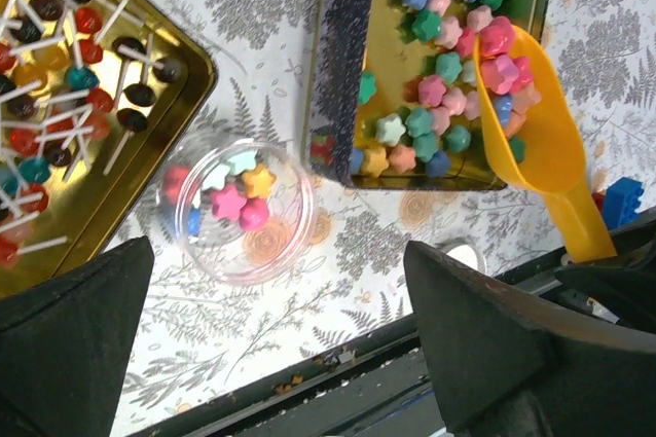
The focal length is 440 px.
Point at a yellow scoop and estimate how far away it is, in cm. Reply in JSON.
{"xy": [549, 174], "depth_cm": 29.8}
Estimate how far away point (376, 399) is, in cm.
42.7
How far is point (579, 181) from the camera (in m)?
0.291
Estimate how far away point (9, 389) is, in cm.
7.3
